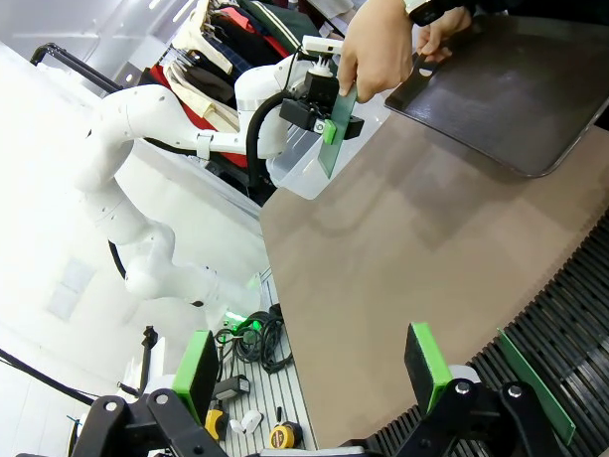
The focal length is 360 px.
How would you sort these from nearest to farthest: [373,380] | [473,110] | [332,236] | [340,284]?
[373,380] → [473,110] → [340,284] → [332,236]

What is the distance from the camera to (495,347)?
33.7 centimetres

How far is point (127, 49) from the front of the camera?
4.52 metres

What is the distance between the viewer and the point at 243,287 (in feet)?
3.58

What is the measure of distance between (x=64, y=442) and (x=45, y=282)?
1068mm

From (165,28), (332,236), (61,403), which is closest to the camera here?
(332,236)

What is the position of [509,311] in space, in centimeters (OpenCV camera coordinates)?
(23.3, 9.4, 35.5)

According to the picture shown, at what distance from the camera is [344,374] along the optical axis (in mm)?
498

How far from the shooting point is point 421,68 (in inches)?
26.79

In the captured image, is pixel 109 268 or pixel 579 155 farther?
pixel 109 268

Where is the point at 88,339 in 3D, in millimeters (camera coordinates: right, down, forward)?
(-1586, 810, 2222)

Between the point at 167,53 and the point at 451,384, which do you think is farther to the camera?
the point at 167,53

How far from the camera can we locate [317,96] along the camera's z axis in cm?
53.4

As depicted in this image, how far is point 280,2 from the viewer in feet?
8.76

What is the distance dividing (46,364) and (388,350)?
286.0 cm

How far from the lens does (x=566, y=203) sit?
0.36 meters

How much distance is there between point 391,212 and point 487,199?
0.19 meters

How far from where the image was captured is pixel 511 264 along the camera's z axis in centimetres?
38.4

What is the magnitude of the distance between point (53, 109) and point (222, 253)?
132.2 cm

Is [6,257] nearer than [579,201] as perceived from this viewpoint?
No

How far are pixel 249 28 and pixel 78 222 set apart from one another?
1464 mm

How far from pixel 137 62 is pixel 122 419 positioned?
6270 millimetres

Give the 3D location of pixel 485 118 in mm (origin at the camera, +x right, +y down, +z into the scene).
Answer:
(276, -169, 485)
